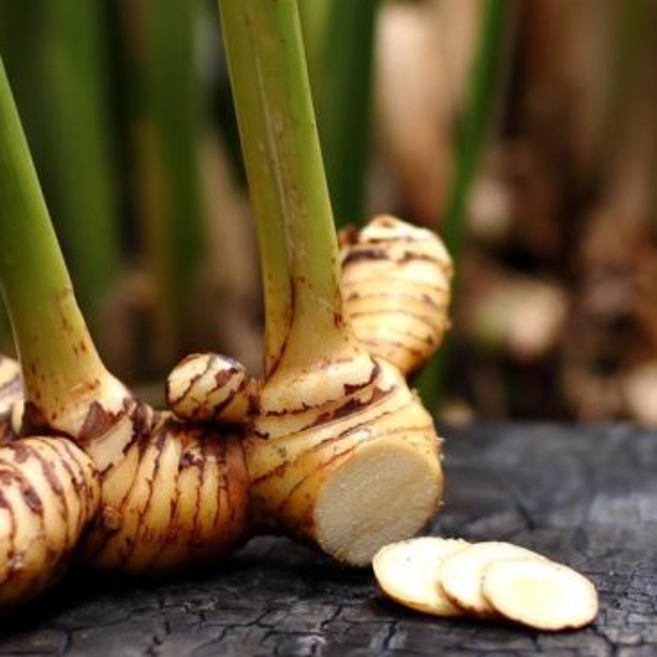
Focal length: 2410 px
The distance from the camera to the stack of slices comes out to 52.8 cm.
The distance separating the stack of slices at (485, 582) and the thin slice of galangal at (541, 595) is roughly 1.2 cm.
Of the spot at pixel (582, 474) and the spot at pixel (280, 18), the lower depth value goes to the spot at pixel (280, 18).
